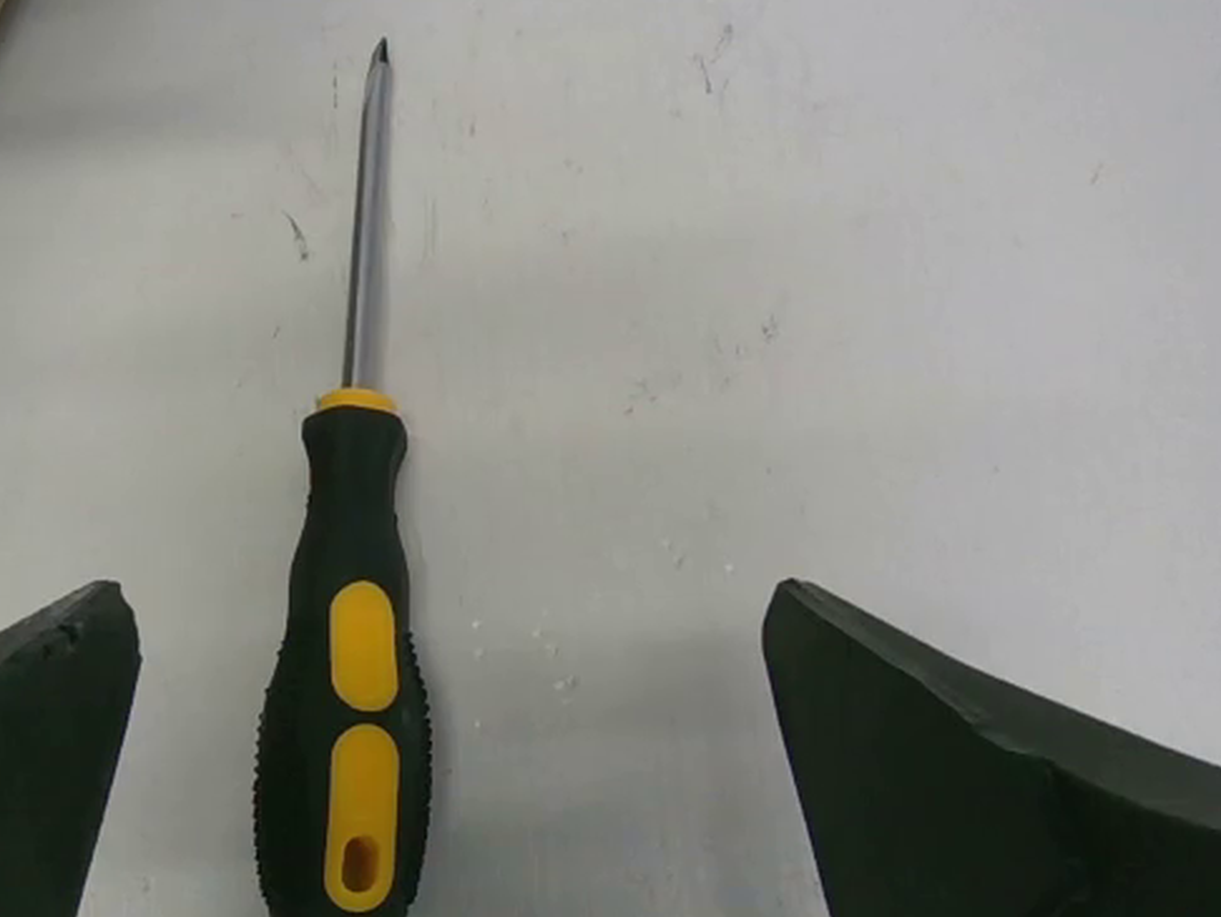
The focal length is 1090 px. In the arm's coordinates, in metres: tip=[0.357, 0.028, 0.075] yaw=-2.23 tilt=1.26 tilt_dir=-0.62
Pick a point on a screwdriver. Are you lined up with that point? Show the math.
Screwdriver: at (347, 729)
Going straight down, the gripper lands at: (502, 687)
Gap right in the picture ≈ -0.023 m
Gap up in the picture ≈ -0.011 m
Picture right, in the arm's axes = (cos(yaw), sin(yaw)) = (cos(-2.23), sin(-2.23)) = (-0.612, -0.790)
Picture up, in the arm's axes = (-sin(yaw), cos(yaw)) = (0.790, -0.612)
Move = gap right * picture right + gap up * picture up = -0.023 * (-0.612, -0.790) + (-0.011) * (0.790, -0.612) = (0.005, 0.025) m
Goal = tip + move = (0.357, 0.028) + (0.005, 0.025) = (0.362, 0.053) m
Distance to move = sqrt(0.005^2 + 0.025^2) = 0.025 m
Lined up (within 0.02 m)? 0.025 >= 0.02, so no
